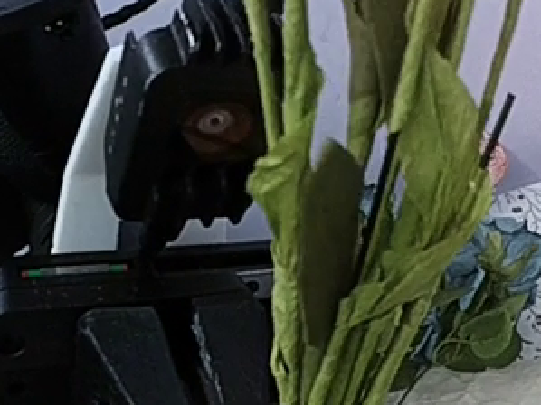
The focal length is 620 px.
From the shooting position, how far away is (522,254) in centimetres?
45.3

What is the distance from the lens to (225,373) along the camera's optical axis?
144 mm

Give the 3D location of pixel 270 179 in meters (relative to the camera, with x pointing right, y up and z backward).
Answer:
(0.000, 0.003, -0.090)

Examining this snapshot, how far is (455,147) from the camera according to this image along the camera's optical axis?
0.089 m

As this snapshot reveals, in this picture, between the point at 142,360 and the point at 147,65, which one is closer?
the point at 147,65

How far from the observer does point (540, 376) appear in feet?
1.398

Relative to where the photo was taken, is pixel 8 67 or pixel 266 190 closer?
pixel 266 190

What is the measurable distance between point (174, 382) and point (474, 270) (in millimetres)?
360

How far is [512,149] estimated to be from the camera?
70.3 cm

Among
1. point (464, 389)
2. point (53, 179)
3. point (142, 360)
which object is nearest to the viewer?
point (142, 360)

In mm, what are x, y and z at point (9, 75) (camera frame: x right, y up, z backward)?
(-87, 43, -191)

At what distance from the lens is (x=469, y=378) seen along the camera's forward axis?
0.445 meters

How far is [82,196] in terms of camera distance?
157 millimetres

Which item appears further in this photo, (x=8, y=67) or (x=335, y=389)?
(x=8, y=67)

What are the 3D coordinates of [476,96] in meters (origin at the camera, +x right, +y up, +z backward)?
(0.232, 0.116, -0.660)

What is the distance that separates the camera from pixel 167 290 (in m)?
0.161

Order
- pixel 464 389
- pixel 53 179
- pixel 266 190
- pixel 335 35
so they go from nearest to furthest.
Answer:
pixel 266 190
pixel 53 179
pixel 464 389
pixel 335 35

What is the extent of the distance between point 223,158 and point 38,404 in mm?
92

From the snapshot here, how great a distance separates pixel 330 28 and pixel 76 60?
0.437 metres

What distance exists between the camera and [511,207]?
0.621 metres

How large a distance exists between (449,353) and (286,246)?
39.4 cm

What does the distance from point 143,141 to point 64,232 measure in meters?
0.053

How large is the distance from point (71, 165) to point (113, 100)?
1.17 inches
